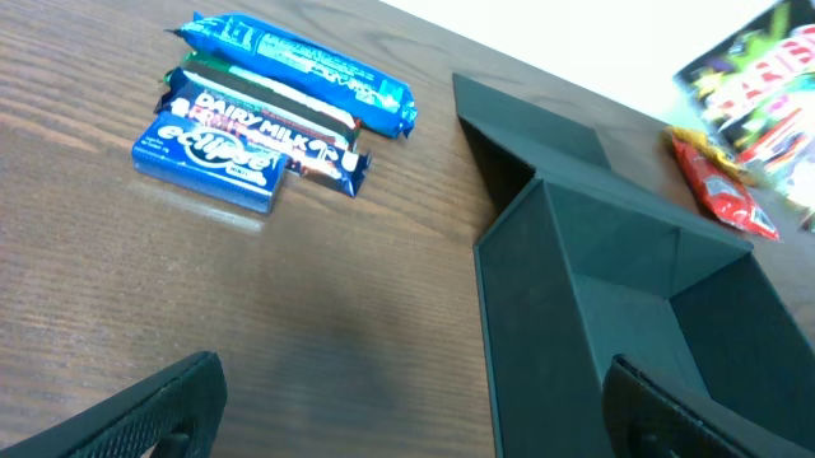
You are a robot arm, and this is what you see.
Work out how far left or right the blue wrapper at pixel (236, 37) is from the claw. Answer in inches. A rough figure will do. That's 5 inches to the left.
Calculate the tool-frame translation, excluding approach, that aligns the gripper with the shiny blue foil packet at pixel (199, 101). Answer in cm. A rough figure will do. Shift 14 centimetres to the left and 3 centimetres up.
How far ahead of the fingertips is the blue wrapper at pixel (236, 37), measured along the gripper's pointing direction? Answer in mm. Something like 250 millimetres.
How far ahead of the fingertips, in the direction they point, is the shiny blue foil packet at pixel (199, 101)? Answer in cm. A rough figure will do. 20 centimetres.
